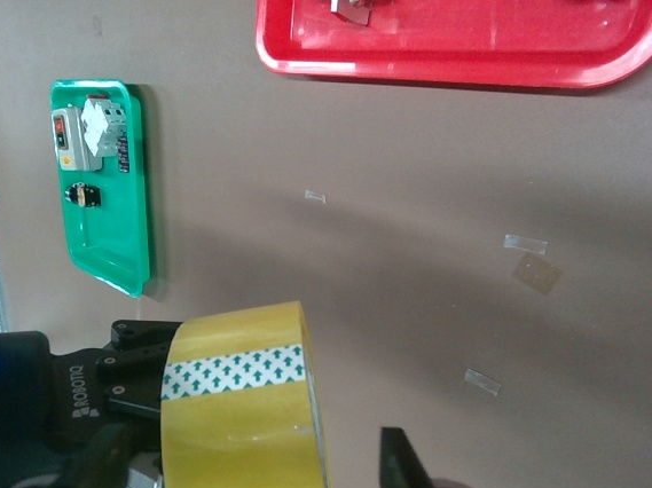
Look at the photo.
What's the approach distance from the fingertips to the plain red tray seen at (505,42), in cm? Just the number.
18

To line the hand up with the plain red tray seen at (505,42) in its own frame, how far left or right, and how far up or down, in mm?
172 to the right, then 211 up

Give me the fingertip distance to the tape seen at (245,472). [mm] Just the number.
14

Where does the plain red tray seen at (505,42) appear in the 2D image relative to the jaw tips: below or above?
above

